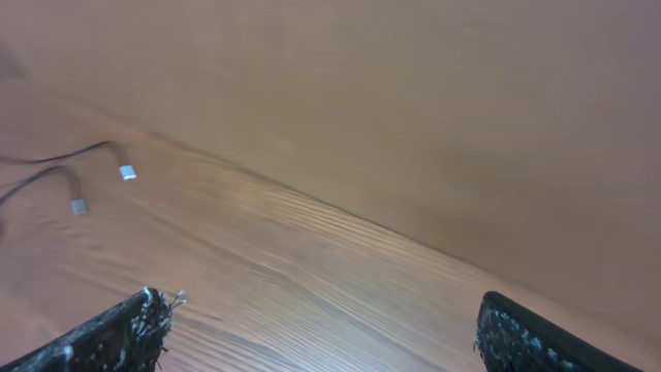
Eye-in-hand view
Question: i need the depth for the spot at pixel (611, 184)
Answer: 34.3 cm

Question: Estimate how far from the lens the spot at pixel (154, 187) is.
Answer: 64.6 cm

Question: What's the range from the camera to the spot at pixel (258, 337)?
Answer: 47.2 cm

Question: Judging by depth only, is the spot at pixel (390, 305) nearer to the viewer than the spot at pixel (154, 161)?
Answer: yes

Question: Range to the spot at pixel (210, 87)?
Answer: 55.3 cm

